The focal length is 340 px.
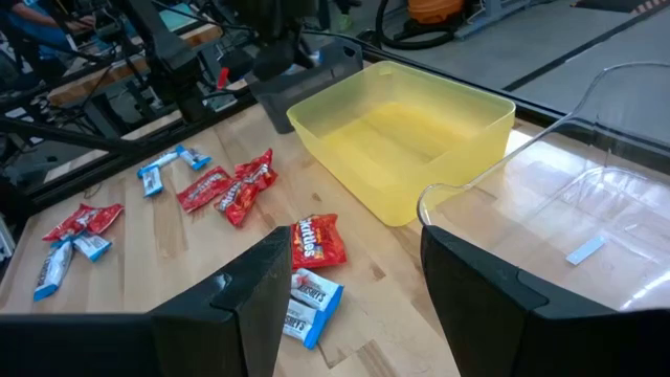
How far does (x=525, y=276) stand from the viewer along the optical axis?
7.1 centimetres

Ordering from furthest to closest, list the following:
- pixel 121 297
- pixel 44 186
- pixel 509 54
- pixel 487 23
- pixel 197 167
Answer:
pixel 487 23, pixel 509 54, pixel 44 186, pixel 197 167, pixel 121 297

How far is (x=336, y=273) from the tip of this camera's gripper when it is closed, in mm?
226

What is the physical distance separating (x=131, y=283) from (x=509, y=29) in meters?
2.659

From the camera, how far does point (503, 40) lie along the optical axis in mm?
2213

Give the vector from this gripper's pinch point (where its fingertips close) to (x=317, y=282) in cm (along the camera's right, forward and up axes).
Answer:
(-2.5, 19.6, -6.7)

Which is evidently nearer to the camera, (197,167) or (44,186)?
(197,167)

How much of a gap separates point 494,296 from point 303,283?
0.255m

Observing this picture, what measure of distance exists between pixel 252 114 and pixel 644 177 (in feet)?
1.750

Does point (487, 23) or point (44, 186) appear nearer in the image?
point (44, 186)

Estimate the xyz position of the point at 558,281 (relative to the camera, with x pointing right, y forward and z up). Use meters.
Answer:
(0.182, 0.272, -0.076)

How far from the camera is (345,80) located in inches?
20.35

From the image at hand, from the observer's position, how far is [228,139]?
555 mm

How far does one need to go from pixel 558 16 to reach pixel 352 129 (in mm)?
2564

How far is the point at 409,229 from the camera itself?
34.3 centimetres

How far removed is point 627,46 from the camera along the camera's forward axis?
1861mm

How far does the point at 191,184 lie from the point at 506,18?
272.7 cm

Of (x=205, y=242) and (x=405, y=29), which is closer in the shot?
(x=205, y=242)

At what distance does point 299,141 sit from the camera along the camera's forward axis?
0.502 meters

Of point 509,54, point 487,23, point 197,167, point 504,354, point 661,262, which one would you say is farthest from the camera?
point 487,23

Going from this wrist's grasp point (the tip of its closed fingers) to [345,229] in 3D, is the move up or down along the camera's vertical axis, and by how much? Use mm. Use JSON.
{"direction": "down", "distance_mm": 27}

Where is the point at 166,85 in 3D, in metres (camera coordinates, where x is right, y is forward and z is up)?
(-0.299, 0.609, 0.183)

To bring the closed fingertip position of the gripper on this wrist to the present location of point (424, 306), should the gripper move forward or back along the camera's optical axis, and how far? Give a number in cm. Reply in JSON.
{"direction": "forward", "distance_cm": 17.4}

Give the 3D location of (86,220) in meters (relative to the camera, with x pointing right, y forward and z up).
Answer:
(-0.348, 0.475, -0.047)

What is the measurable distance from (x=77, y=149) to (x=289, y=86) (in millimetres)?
439

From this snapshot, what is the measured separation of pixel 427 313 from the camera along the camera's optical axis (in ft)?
0.912

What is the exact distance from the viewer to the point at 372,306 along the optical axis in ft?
0.963
